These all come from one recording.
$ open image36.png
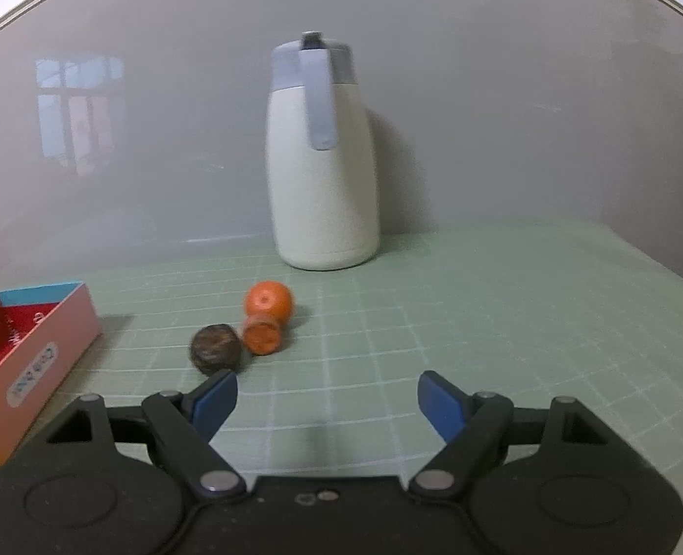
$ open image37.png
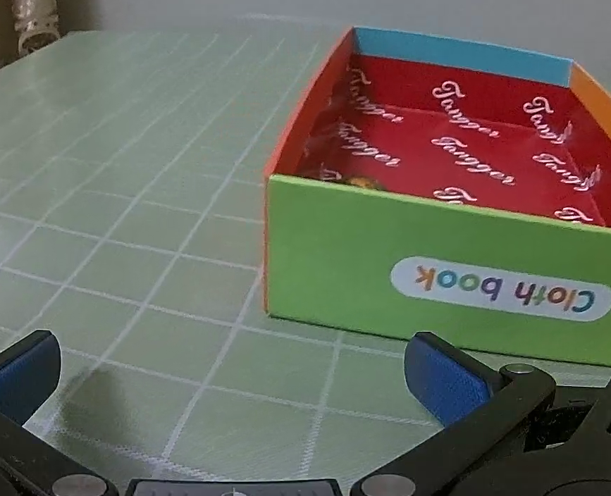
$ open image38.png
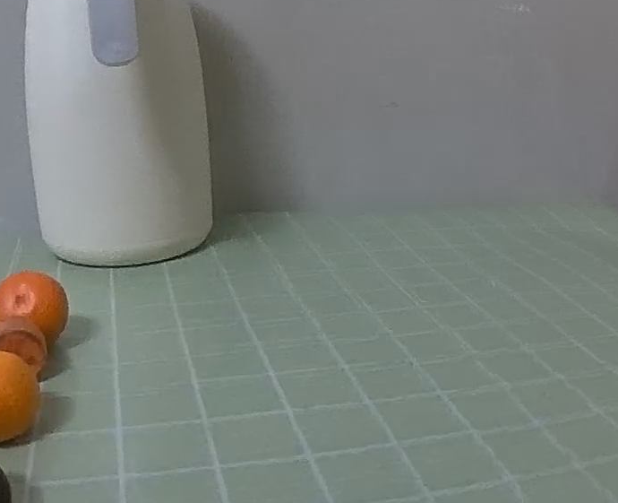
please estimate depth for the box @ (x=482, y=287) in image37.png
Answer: roughly 6.2 in
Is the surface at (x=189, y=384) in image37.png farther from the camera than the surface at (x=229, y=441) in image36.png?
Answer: no
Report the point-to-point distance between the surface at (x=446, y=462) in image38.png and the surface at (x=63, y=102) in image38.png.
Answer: roughly 12.2 in
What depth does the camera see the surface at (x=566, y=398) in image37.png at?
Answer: roughly 3.6 in
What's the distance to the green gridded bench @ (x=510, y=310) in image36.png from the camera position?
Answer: roughly 11.9 in
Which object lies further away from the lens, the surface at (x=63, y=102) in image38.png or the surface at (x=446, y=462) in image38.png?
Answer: the surface at (x=63, y=102) in image38.png
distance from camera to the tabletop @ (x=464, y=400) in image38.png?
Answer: roughly 11.4 in
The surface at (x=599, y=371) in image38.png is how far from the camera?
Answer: roughly 12.6 in
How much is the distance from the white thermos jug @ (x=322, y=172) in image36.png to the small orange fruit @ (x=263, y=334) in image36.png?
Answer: roughly 7.2 in
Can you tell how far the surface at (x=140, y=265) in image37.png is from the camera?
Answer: roughly 8.0 in
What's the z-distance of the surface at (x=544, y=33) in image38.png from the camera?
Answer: roughly 23.2 in
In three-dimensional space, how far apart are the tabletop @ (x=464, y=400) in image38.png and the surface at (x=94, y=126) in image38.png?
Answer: roughly 10.7 in
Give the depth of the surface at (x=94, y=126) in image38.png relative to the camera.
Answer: roughly 15.7 in
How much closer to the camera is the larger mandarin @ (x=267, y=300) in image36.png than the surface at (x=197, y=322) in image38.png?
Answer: 2.8 in
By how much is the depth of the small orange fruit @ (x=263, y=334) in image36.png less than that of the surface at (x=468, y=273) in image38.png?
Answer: 7.4 in
